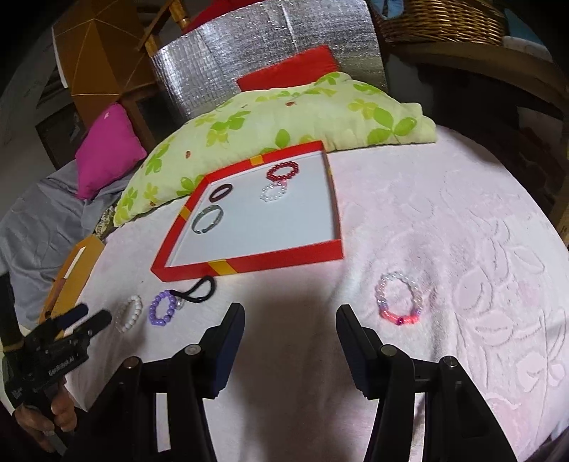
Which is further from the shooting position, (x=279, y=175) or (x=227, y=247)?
(x=279, y=175)

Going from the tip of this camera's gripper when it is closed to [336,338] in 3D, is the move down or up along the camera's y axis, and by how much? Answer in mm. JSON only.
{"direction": "down", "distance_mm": 39}

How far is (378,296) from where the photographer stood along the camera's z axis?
190 mm

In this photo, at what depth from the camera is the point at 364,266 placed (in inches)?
8.53

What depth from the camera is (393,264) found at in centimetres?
20.8

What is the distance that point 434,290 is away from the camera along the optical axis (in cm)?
17.3

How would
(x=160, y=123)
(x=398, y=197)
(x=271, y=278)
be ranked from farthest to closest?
(x=160, y=123), (x=398, y=197), (x=271, y=278)

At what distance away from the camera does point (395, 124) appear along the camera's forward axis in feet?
1.089

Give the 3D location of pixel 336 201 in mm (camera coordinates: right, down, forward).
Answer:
(63, -64, 277)

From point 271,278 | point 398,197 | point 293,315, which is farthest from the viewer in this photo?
point 398,197

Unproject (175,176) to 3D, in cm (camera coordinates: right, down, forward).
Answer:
(-26.9, -17.7, 45.0)

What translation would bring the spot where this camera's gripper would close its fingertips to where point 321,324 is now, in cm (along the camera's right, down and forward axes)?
(2.9, 3.0, 5.9)

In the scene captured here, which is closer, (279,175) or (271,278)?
(271,278)

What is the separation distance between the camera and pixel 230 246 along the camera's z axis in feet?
0.964

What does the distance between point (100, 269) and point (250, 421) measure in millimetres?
545

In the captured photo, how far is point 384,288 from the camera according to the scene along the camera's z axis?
0.635ft

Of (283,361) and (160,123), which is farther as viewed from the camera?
(160,123)

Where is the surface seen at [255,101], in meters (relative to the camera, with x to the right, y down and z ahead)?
(-0.092, -0.425, 0.513)

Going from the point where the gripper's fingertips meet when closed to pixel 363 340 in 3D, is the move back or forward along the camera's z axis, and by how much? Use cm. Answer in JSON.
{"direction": "back", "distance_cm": 4.7}

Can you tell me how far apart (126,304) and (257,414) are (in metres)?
0.292

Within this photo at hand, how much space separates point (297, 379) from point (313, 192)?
25.2 cm

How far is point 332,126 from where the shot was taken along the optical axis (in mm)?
362

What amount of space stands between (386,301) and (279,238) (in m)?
0.149

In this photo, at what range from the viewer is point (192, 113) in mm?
863

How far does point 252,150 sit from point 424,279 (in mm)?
383

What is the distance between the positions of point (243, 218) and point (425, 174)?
0.994 ft

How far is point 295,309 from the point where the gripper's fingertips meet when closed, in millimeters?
80
